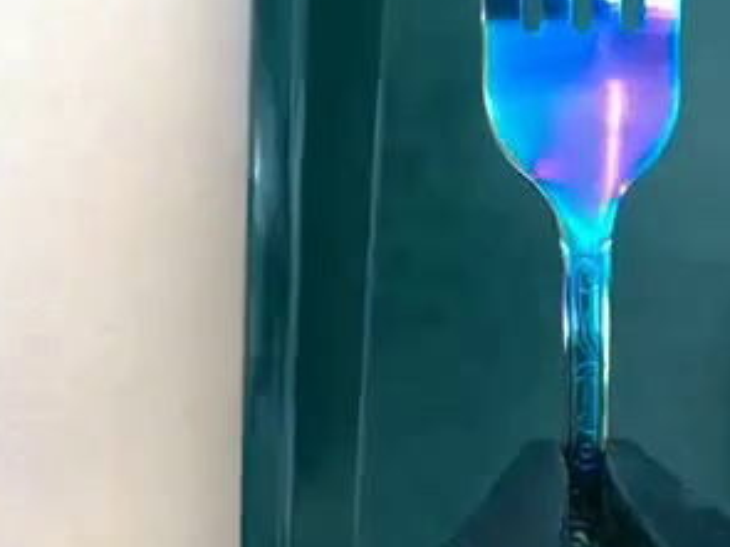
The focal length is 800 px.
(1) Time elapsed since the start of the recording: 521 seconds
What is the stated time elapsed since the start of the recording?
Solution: 521 seconds
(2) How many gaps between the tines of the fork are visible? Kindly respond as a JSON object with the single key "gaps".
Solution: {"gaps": 3}
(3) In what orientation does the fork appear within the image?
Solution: Upright, tines towards the top
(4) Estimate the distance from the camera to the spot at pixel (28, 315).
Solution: 186 mm.
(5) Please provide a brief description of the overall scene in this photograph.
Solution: A shiny, iridescent fork in blue, purple and pink tones appears against a dark green, tray-like surface, with its patterned handle running down between dark shapes at the bottom edge. A raised green rim runs along the left side of this surface. Beyond the rim lies a plain, pale beige area.
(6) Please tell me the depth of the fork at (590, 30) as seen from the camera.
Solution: 98 mm.
